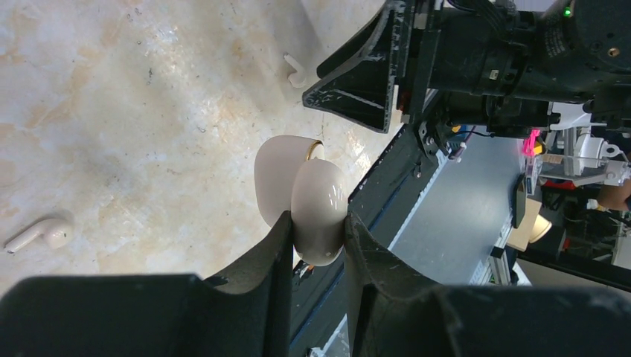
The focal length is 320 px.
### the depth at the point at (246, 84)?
Close to 27.3 cm.

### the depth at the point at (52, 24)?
Close to 18.3 cm.

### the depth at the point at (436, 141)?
Close to 49.0 cm.

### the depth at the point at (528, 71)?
Close to 20.6 cm.

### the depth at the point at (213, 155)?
Close to 26.3 cm.

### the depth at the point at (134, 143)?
Close to 22.2 cm.

